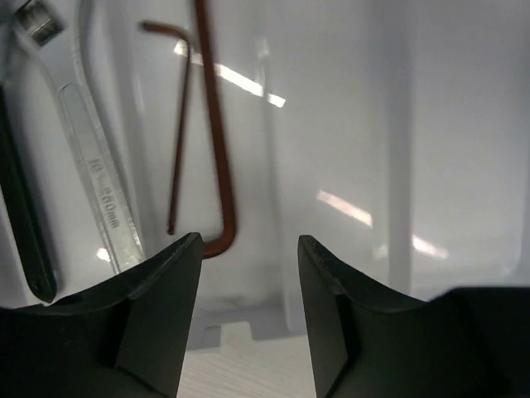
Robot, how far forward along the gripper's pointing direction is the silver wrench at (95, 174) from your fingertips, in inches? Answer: Something like 2.3 in.
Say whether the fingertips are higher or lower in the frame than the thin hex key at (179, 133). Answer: In the frame, the fingertips appear lower than the thin hex key at (179, 133).
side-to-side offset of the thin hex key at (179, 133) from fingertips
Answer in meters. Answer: 0.045 m left, more or less.
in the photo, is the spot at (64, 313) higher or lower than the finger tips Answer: In the photo, the spot at (64, 313) appears lower than the finger tips.
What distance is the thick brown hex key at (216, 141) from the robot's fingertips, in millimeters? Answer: 76 mm in a straight line.
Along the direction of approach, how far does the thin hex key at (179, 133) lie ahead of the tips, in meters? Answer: 0.075 m more.
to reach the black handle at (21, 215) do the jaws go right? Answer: no
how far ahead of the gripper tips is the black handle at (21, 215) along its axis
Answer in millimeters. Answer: It's 37 mm.
